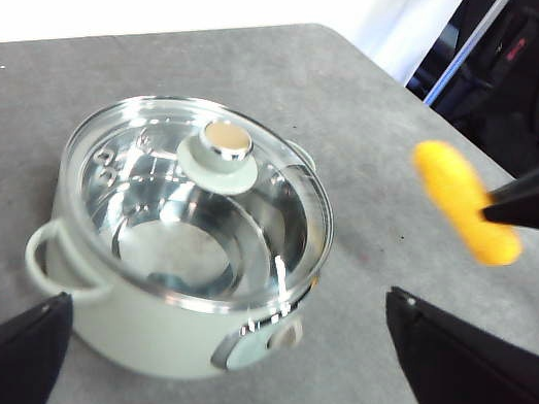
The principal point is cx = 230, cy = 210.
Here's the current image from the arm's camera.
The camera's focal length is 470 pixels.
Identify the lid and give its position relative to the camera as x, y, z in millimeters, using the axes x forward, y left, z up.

518, 42, 13

